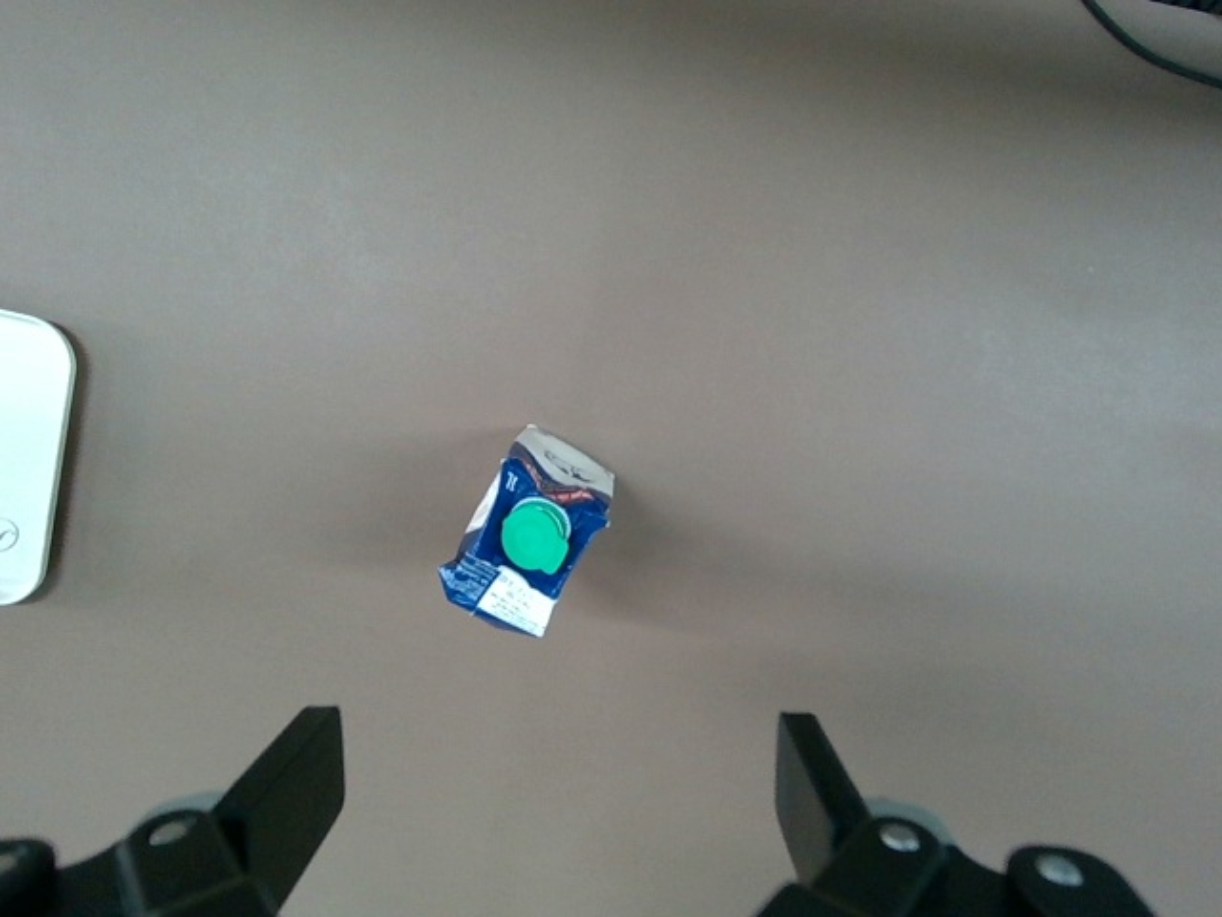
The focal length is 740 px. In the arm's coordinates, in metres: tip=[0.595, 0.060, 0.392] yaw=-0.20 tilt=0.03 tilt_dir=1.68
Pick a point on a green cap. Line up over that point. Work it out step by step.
Green cap: at (537, 530)
Going straight down, the gripper lands at: (602, 497)
Gap right in the picture ≈ -0.027 m
Gap up in the picture ≈ 0.010 m, after correcting for the viewing angle (in raw pixels, the point is below the landing spot)
Picture right, in the arm's axes = (cos(yaw), sin(yaw)) = (cos(-0.20), sin(-0.20)) = (0.980, -0.199)
Picture up, in the arm's axes = (-sin(yaw), cos(yaw)) = (0.199, 0.980)
Move = gap right × picture right + gap up × picture up = -0.027 × (0.980, -0.199) + 0.010 × (0.199, 0.980) = (-0.024, 0.015) m
Goal = tip + move = (0.595, 0.060) + (-0.024, 0.015) = (0.571, 0.075) m
Distance to move = √((-0.024)² + 0.015²) = 0.028 m
Lined up to begin with (within 0.02 m)? 0.028 ≥ 0.02, so no
